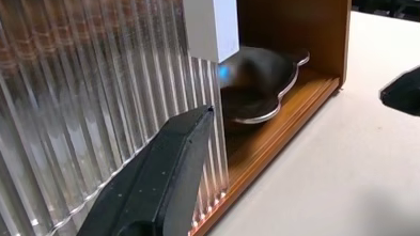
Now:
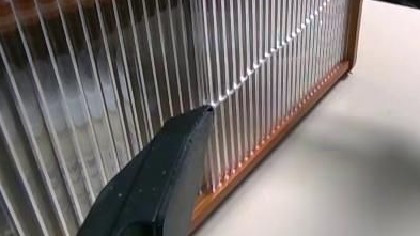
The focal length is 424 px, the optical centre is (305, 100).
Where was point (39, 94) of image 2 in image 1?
[43, 130]
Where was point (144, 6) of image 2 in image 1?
[142, 40]
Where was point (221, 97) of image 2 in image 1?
hidden
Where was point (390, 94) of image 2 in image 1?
[381, 109]
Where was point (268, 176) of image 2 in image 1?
[262, 194]
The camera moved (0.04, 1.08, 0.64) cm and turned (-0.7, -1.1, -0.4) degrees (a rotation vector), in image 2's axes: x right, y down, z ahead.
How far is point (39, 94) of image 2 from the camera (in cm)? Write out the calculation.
Same point in image 1: (43, 130)
Lens distortion: too large to triangulate
Estimated depth ≈ 14.8 cm
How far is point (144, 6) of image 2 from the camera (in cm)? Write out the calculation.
Same point in image 1: (142, 40)
Lens distortion: small
With the camera's turn undone = (142, 40) rotated by (0.7, 1.1, 0.4) degrees = (151, 34)
Shift in y = 34 - 6 = 28 px
Pixels from centre = 34 - 100 = -66 px
Depth = (focal length · move down - pixels from centre · move ahead) / shift = (424 · 1.08 - (-66) · 0.64) / 28 = (457.92 - (-42.24)) / 28 = 500.16 / 28 = 17.9 cm
